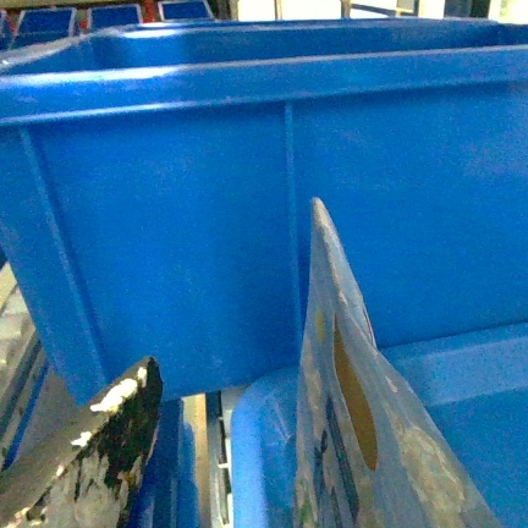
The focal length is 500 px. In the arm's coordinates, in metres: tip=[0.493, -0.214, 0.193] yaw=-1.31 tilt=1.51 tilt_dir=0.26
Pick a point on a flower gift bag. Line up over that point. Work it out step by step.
Flower gift bag: at (355, 457)
Going straight down, the gripper lands at: (368, 377)
Gap right in the picture ≈ -0.002 m
Gap up in the picture ≈ 0.001 m
Picture right, in the arm's axes = (cos(yaw), sin(yaw)) = (cos(-1.31), sin(-1.31)) = (0.258, -0.966)
Picture up, in the arm's axes = (-sin(yaw), cos(yaw)) = (0.966, 0.258)
Move = gap right × picture right + gap up × picture up = -0.002 × (0.258, -0.966) + 0.001 × (0.966, 0.258) = (0.000, 0.002) m
Goal = tip + move = (0.493, -0.214) + (0.000, 0.002) = (0.493, -0.212) m
Length of the move = √(0.000² + 0.002²) = 0.002 m
Already lined up (within 0.02 m)? 0.002 < 0.02, so yes
